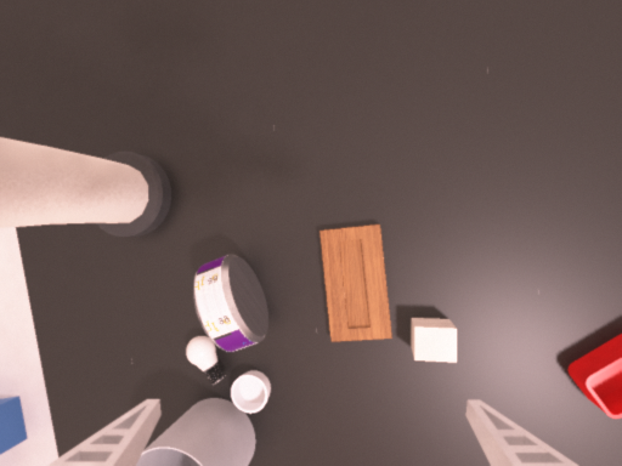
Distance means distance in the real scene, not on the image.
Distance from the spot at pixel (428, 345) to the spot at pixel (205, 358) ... 21.3 cm
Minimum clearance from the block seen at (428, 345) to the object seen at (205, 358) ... 18.6 cm
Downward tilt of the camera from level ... 80 degrees
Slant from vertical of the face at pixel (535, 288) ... 90 degrees
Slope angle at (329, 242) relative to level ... 0 degrees
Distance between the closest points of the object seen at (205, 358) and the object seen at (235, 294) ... 3.2 cm
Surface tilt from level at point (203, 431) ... 89 degrees
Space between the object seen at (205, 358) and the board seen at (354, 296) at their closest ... 11.5 cm
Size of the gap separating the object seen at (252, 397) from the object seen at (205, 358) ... 1.1 cm
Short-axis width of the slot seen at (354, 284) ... 2.1 cm
